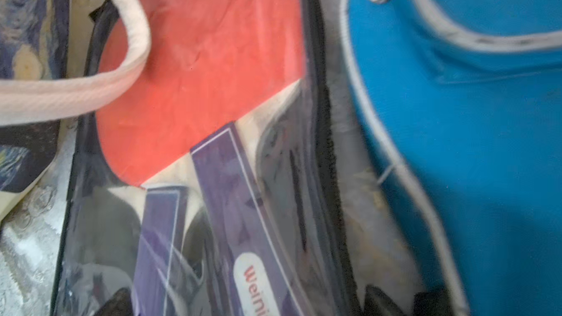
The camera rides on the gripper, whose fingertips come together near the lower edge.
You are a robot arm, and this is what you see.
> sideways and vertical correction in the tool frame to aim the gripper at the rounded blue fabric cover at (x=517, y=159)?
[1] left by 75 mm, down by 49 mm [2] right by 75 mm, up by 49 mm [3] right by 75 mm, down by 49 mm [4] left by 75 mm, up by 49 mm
2
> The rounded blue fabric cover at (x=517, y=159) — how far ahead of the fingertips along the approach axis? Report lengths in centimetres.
0.9 cm
